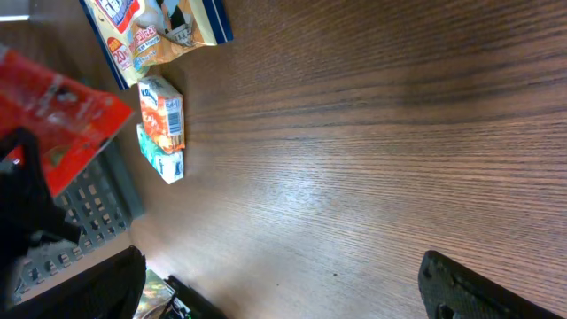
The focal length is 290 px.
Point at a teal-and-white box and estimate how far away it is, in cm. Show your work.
Pixel: (166, 162)
Opposite edges: (137, 124), (182, 177)
Size in the image = √((182 − 137)² + (177 − 124)²) = 70 px
Actual size ≈ 8.8 cm
Depth = focal length × actual size / size in the image = 290 × 8.8 / 70 = 36.5 cm
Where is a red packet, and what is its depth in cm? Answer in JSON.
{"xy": [73, 115], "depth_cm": 26.9}
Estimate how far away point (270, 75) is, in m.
0.203
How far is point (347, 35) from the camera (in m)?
0.151
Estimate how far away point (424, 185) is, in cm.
15.1
